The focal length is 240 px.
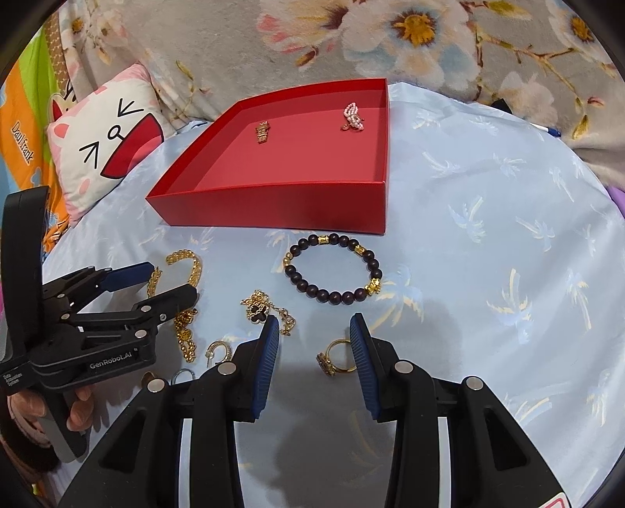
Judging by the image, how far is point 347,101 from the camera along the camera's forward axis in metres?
0.292

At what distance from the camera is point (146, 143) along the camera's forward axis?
422mm

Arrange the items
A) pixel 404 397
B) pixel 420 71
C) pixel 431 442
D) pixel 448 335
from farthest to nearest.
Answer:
pixel 420 71
pixel 448 335
pixel 404 397
pixel 431 442

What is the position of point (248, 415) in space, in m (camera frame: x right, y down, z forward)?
(-0.021, 0.049, 0.064)

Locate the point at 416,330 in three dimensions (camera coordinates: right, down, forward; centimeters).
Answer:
(6.0, 4.0, 13.0)

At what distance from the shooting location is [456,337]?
0.394 ft

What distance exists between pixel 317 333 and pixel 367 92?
31.7 cm

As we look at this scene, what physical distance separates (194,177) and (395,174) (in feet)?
0.798

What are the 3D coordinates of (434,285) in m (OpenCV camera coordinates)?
(0.080, 0.015, 0.145)

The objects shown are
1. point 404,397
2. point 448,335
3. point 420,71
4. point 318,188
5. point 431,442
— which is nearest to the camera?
point 431,442

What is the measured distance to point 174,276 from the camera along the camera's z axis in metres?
0.195

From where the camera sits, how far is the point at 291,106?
0.318 meters

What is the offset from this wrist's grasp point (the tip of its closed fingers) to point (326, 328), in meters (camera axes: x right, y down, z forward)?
(0.007, 0.003, 0.013)

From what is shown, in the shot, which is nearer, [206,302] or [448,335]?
[448,335]

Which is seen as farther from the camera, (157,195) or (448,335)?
(157,195)

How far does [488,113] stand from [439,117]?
0.307ft

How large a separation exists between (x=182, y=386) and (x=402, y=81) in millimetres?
467

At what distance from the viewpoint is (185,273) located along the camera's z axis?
0.194 m

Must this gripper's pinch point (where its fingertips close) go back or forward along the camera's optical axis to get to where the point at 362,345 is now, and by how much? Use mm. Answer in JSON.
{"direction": "back", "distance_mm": 32}

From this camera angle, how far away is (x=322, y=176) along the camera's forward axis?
22.8 cm

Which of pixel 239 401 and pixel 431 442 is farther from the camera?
pixel 239 401

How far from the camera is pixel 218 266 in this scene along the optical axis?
191mm

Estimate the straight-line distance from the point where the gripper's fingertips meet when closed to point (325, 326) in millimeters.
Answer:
16

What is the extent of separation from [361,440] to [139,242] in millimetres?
302

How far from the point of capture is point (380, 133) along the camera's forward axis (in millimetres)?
250

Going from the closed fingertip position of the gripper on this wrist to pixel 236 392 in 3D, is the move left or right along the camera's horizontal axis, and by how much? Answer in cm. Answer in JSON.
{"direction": "left", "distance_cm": 2.7}

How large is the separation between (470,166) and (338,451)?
271 mm
